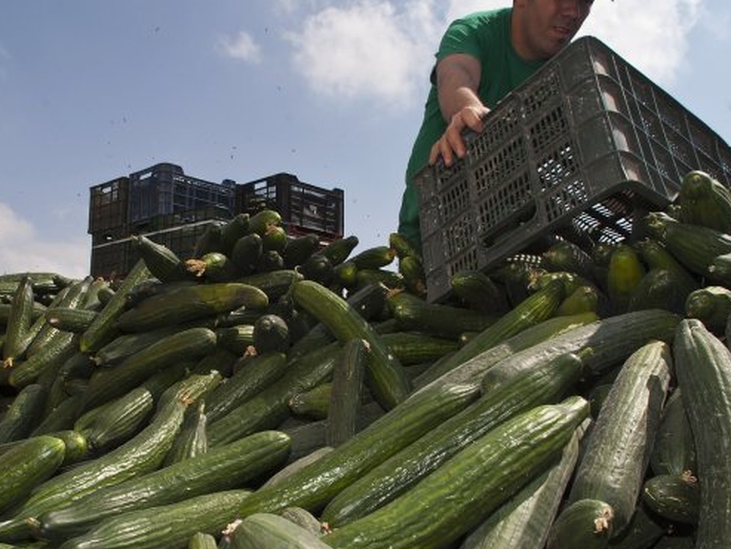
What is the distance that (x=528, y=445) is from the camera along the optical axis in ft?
8.21

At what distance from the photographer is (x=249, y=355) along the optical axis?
176 inches

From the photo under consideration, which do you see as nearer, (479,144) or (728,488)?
(728,488)

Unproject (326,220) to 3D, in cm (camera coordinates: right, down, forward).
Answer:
(-60, -82, 1187)

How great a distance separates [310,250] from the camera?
5463 millimetres

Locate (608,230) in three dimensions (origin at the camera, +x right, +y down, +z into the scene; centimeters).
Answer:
(143, -25, 466)

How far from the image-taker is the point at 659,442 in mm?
2688

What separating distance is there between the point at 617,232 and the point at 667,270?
1003mm

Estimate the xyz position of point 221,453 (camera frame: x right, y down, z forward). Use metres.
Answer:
(-0.60, 0.74, 3.14)

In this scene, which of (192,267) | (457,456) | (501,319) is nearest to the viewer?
(457,456)

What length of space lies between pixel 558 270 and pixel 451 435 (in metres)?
1.77

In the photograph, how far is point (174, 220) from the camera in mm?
10933

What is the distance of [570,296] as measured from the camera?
13.3ft

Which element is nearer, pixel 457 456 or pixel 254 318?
pixel 457 456

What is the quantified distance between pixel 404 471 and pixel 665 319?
1568 mm

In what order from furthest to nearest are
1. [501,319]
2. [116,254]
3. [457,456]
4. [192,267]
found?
[116,254], [192,267], [501,319], [457,456]

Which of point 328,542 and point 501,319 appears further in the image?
point 501,319

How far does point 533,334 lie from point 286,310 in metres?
1.71

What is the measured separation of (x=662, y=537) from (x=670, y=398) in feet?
1.98

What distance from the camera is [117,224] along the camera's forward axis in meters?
12.2

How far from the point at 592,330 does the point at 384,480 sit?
53.1 inches

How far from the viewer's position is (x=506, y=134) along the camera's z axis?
4.92m

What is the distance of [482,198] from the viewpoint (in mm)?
4878
